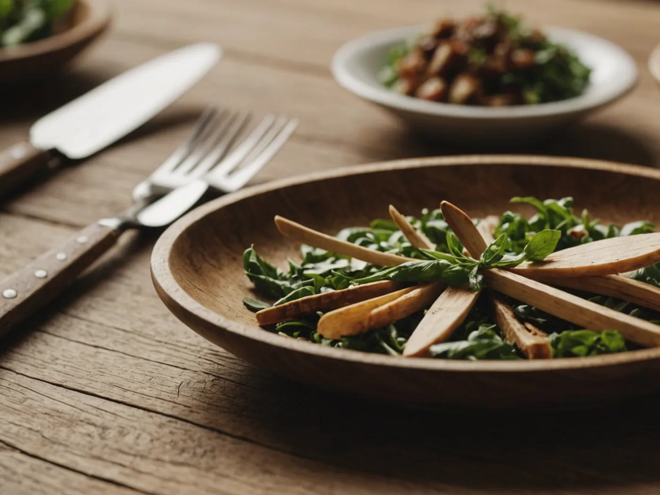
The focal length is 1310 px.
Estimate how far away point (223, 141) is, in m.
0.787
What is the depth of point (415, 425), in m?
0.515
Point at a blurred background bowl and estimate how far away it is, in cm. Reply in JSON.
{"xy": [485, 118], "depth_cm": 76.2}
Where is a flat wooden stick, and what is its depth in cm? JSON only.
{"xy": [584, 253], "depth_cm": 53.8}
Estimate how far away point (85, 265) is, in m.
0.627
